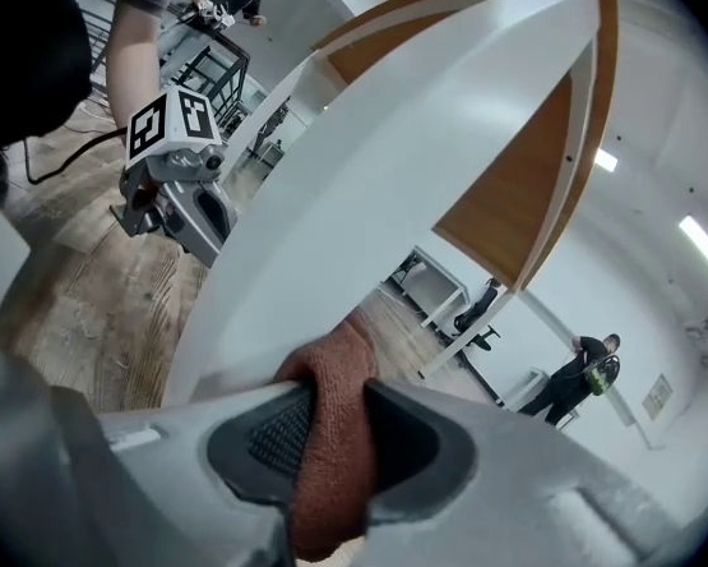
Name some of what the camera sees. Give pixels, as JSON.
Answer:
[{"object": "white table leg", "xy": [319, 211]}, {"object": "rust-brown cloth", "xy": [327, 466]}]

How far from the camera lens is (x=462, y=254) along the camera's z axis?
3.09 meters

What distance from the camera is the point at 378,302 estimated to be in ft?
5.35

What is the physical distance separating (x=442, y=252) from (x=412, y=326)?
6.549 ft

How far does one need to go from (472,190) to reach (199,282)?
2.899 feet

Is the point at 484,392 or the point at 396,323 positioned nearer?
the point at 396,323

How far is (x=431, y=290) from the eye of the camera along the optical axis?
3303 mm

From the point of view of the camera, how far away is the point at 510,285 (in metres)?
0.85

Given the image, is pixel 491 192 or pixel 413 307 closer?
pixel 491 192

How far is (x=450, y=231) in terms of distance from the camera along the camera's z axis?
108.0cm

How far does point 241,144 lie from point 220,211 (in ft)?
1.78

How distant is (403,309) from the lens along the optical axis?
2.33 m

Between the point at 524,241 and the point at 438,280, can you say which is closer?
the point at 524,241

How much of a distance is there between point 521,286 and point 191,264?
1.26 metres

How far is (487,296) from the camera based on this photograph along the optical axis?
2189 mm

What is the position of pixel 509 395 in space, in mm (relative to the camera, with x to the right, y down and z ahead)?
(2250, 1602, 2105)

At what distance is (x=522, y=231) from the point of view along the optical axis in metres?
0.52

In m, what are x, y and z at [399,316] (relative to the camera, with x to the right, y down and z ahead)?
(0.453, 0.321, 1.857)
